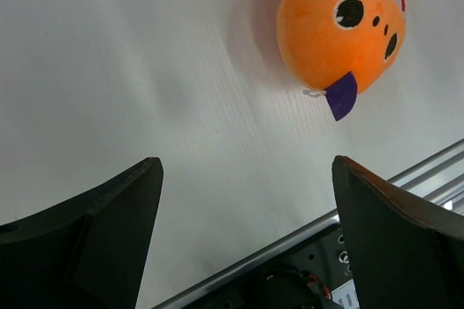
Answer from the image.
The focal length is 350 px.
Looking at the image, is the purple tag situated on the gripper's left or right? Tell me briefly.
Right, judging by the image.

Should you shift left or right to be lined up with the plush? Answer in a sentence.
For the plush, it's right.

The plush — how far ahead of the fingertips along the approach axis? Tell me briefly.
Roughly 13.2 cm ahead of the tips.

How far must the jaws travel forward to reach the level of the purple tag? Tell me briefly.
The purple tag: 10.5 cm.

